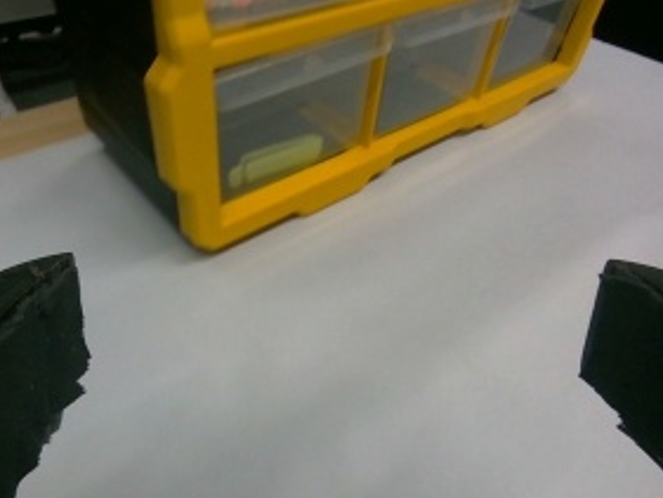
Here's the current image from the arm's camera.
Which has the larger distance to the camera, the surface at (593,435) or the surface at (128,194)? Answer in JSON.
Answer:
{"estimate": "surface at (128,194)"}
Estimate the camera's range to the surface at (366,244). Measure in metres. Answer in JSON.
Answer:
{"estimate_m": 0.311}
Of the surface at (499,8) and the surface at (572,67), which is a longer way from the camera? Answer in JSON.
Answer:
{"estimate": "surface at (572,67)"}
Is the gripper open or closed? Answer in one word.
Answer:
Open
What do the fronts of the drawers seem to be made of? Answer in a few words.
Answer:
Clear plastic
camera to the organizer located at (352,90) distance pls
Measure in metres. Answer in JSON.
Answer:
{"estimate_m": 0.304}
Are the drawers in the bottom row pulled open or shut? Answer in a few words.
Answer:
They look shut
